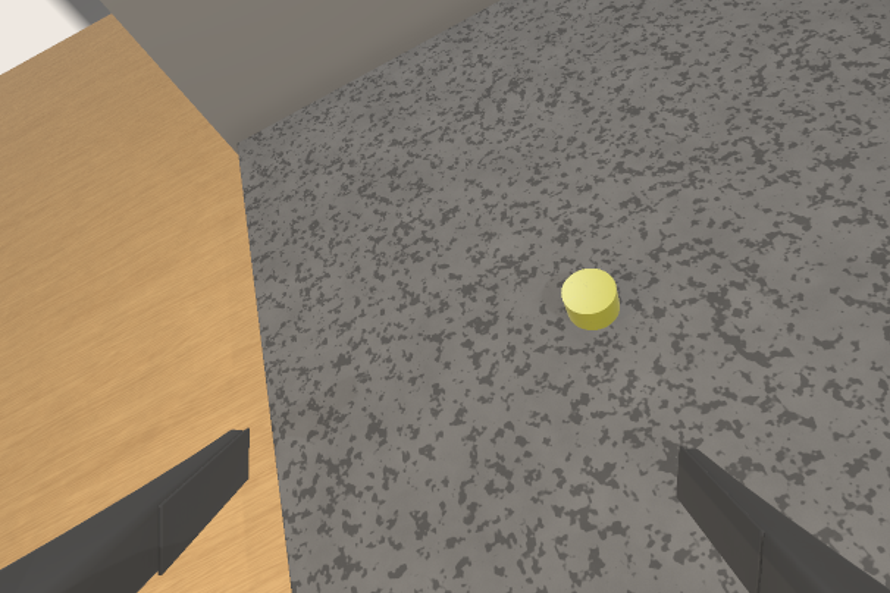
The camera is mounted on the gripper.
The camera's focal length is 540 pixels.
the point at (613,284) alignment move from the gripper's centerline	right: 123 millimetres / up: 11 millimetres
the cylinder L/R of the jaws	right
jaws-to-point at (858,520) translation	right: 246 millimetres / down: 125 millimetres / forward: 199 millimetres
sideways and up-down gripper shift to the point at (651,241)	right: 171 millimetres / up: 46 millimetres
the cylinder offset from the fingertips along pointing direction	328 millimetres
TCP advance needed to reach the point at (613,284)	330 millimetres
